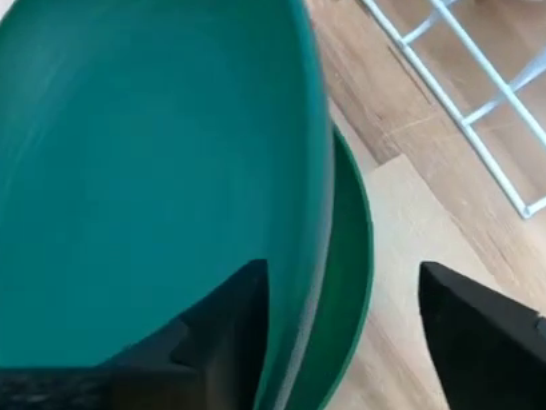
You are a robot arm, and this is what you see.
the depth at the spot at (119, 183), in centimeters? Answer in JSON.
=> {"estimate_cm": 18.9}
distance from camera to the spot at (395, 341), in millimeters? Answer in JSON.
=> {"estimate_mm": 237}
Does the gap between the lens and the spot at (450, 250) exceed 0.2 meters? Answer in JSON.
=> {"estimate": true}
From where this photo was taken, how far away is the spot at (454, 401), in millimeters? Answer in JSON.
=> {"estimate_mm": 84}
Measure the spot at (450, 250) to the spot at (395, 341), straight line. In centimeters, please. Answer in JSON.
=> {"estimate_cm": 6.4}
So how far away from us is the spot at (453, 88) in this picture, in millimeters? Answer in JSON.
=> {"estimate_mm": 285}
